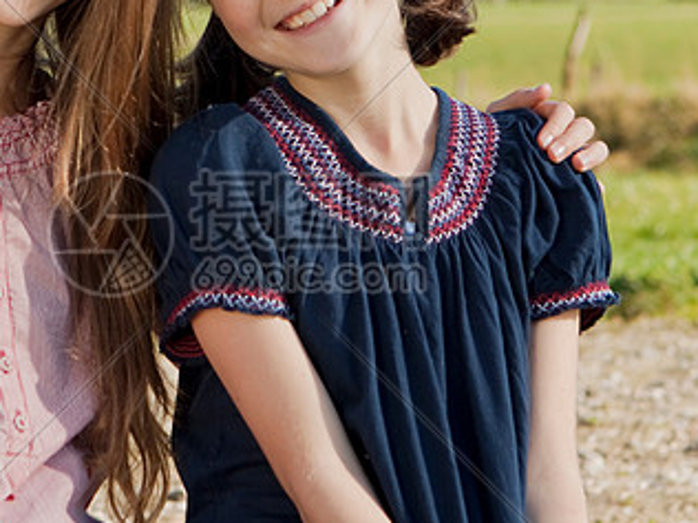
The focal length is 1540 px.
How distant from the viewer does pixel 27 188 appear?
244 centimetres

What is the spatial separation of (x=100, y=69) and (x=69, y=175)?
187mm

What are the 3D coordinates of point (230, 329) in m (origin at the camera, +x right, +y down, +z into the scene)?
(-0.18, 0.10, 2.28)

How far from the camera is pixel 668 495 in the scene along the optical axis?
15.9 ft

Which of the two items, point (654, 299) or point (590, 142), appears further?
point (654, 299)

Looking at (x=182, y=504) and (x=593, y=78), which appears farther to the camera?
(x=593, y=78)

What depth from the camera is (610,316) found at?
26.8 feet

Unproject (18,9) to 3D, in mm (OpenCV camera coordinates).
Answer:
(-527, -402, 2419)

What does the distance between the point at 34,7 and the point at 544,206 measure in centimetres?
89

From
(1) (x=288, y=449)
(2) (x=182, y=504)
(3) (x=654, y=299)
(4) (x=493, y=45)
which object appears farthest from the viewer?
(4) (x=493, y=45)

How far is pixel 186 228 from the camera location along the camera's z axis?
2316 millimetres

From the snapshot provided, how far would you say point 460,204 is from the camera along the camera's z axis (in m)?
2.48

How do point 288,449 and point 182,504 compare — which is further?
point 182,504

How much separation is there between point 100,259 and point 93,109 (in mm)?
244

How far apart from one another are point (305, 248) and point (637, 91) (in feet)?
50.3

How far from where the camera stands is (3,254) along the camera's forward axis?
7.72 ft

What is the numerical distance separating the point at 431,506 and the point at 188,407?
1.49ft

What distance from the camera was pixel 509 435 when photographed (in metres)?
2.38

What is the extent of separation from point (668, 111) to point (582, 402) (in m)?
11.1

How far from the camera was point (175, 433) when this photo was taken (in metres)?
2.54

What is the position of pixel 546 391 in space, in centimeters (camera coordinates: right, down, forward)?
(31, 21, 248)

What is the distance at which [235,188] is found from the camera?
2.33 metres

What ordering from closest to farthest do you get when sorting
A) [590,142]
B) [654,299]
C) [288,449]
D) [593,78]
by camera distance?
[288,449] < [590,142] < [654,299] < [593,78]
